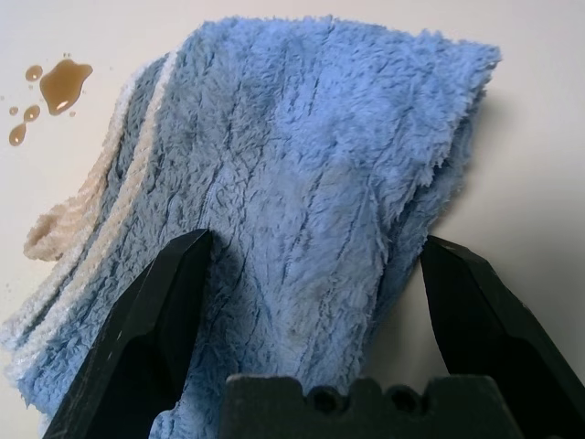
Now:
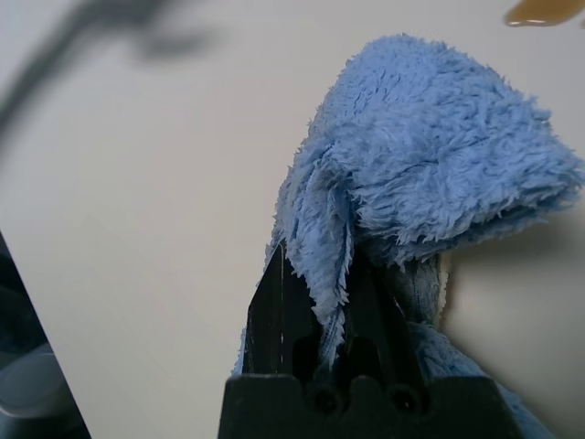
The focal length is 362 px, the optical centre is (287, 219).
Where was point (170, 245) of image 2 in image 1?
out of view
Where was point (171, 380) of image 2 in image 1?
out of view
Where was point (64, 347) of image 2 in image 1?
out of view
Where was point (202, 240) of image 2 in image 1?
out of view
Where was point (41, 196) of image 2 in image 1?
out of view
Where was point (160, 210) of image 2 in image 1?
out of view
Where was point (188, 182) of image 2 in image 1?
out of view
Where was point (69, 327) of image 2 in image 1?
out of view
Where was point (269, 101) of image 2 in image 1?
out of view
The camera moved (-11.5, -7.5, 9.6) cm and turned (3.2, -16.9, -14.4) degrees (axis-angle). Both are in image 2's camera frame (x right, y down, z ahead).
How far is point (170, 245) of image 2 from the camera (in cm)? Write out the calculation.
Same point in image 1: out of view, so can't triangulate
Depth by eye ≈ 17.4 cm
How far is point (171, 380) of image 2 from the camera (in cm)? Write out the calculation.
Same point in image 1: out of view, so can't triangulate
Depth by eye ≈ 14.4 cm
